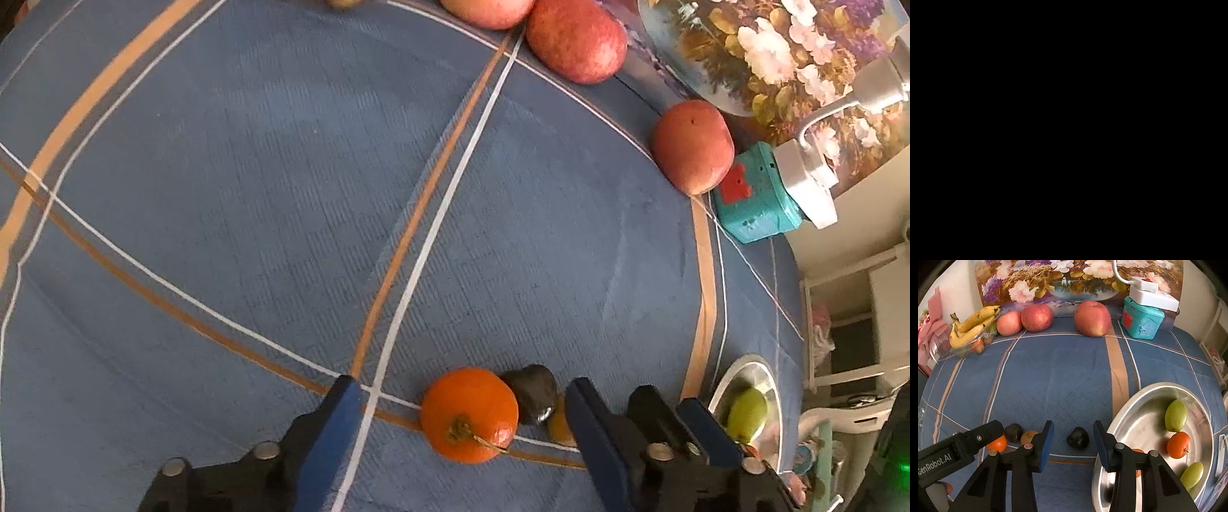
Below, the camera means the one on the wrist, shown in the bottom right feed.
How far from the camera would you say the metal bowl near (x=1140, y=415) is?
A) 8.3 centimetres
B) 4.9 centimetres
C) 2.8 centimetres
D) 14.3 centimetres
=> D)
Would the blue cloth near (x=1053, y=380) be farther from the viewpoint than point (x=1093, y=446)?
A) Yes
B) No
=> A)
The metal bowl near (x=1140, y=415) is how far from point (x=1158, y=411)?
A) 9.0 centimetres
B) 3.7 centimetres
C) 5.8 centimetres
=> B)
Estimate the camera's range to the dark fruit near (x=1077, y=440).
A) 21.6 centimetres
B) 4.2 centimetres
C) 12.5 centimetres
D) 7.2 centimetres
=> C)
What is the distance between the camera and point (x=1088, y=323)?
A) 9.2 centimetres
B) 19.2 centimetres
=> B)
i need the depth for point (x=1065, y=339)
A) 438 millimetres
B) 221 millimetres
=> B)
